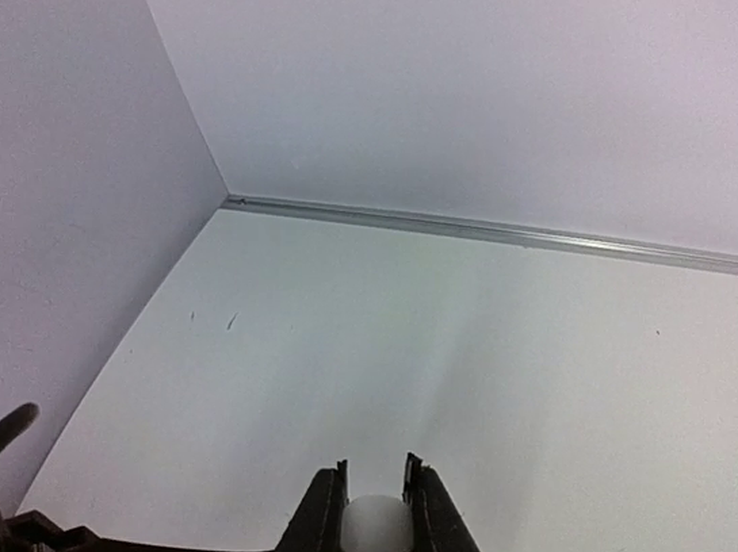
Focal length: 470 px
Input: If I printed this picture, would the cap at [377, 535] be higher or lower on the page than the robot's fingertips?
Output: lower
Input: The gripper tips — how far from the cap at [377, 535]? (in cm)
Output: 1.7cm
